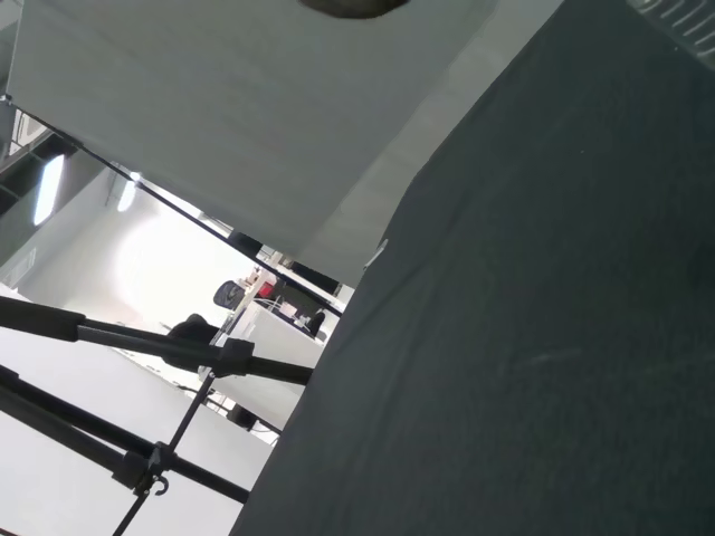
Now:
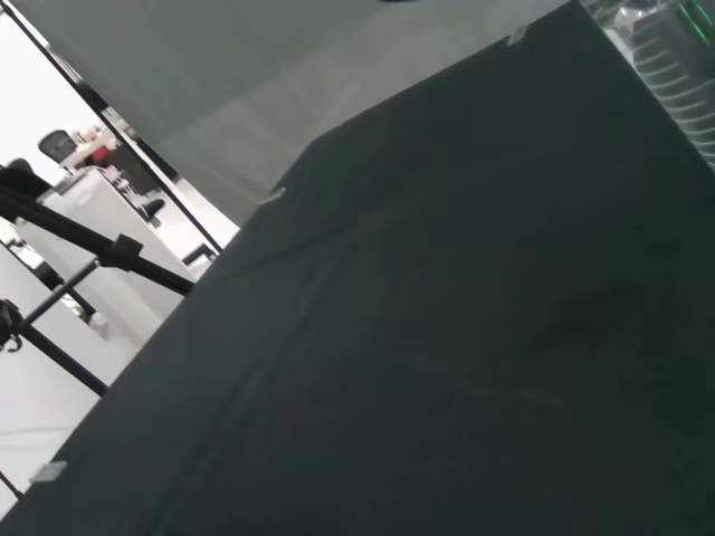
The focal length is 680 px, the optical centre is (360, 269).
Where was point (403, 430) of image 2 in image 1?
[535, 468]
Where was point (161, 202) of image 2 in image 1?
[322, 315]
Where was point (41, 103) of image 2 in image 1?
[207, 263]
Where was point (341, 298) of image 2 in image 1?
[443, 322]
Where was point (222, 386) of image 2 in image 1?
[333, 474]
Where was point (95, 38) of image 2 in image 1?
[206, 177]
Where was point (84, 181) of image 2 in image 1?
[245, 315]
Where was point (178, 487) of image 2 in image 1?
out of view
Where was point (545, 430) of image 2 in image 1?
out of view
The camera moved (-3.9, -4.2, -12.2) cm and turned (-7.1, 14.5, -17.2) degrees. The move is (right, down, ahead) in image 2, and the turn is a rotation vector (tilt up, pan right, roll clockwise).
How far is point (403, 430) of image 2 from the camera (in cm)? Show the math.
In image 1: (535, 468)
Lens distortion: small
With the camera's turn undone = (535, 468) rotated by (7.1, -14.5, 17.2) degrees = (308, 392)
Shift in x = 308 − 403 = -95 px
Pixels from centre = 308 − 360 = -52 px
Depth = (focal length × move right − pixels from centre × move ahead) / shift = (680 × (-3.9) − (-52) × (-12.2)) / (-95) = (-2652 − 634.4) / (-95) = -3286.4 / (-95) = 34.6 cm
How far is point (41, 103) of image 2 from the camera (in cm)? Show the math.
In image 1: (207, 263)
Lens distortion: small
With the camera's turn undone = (207, 263) rotated by (7.1, -14.5, 17.2) degrees = (33, 97)
Shift in x = 33 − 41 = -8 px, too small to triangulate
Estimated depth ≈ 594.6 cm
